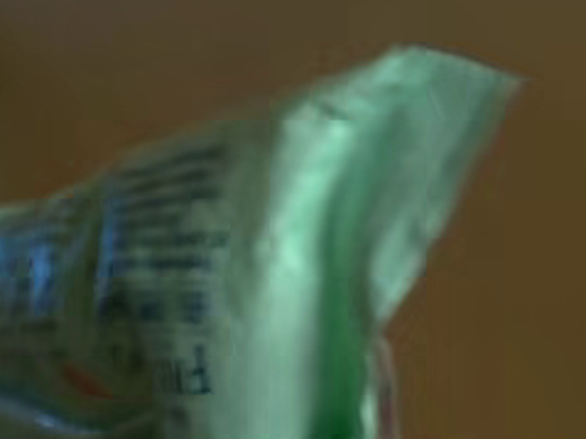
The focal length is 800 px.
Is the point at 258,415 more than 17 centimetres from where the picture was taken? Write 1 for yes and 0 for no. 0
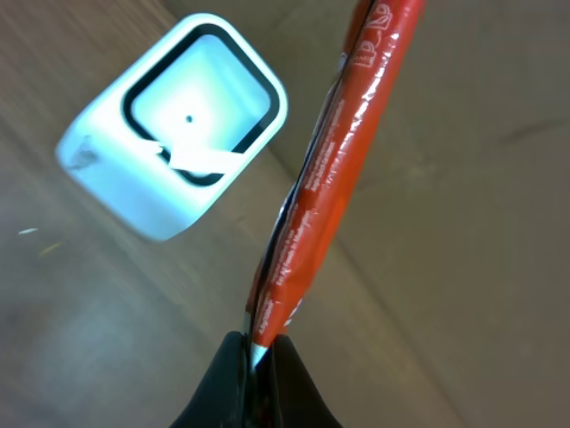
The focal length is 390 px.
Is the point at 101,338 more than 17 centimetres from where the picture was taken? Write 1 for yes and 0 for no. 1
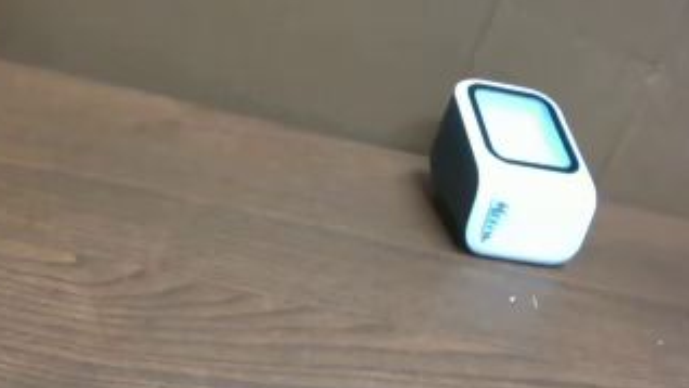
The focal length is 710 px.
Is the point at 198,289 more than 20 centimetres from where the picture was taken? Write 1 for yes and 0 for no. 1
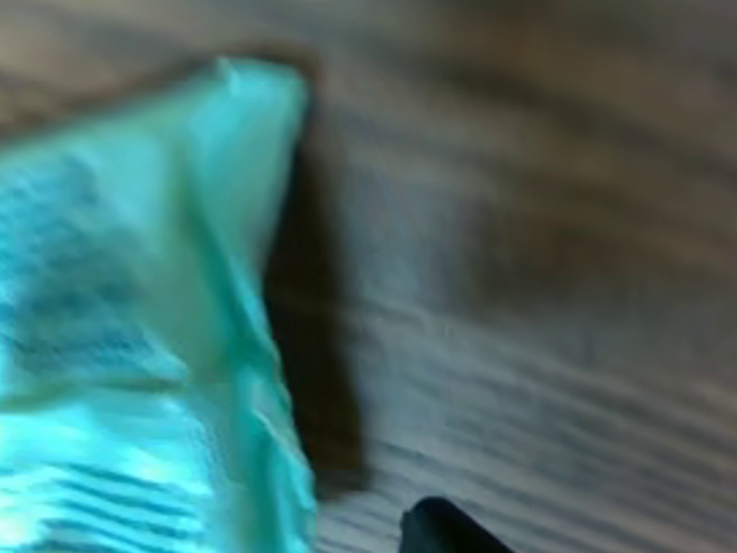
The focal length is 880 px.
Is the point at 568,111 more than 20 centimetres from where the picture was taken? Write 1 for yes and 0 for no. 0
